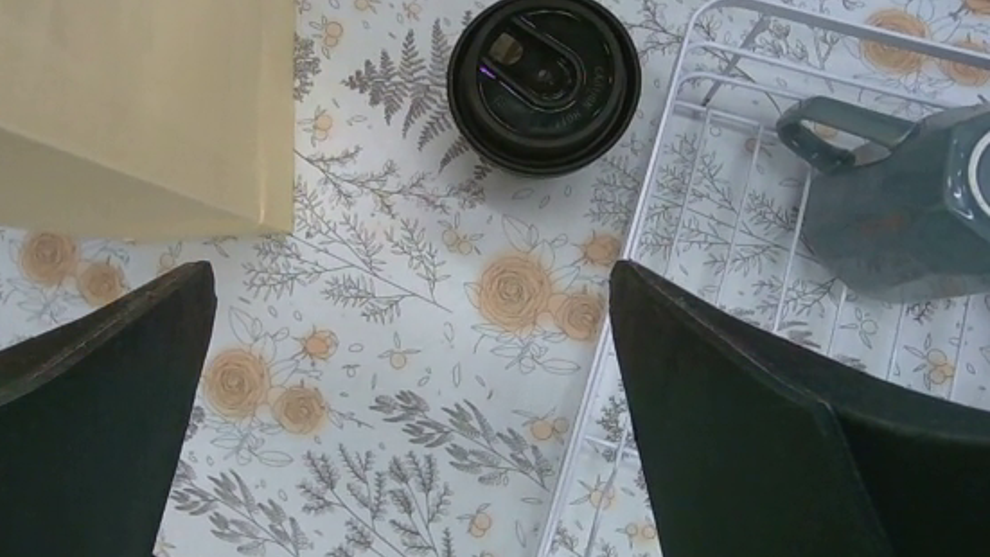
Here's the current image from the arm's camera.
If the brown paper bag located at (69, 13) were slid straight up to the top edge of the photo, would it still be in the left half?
yes
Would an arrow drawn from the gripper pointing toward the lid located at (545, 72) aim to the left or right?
right
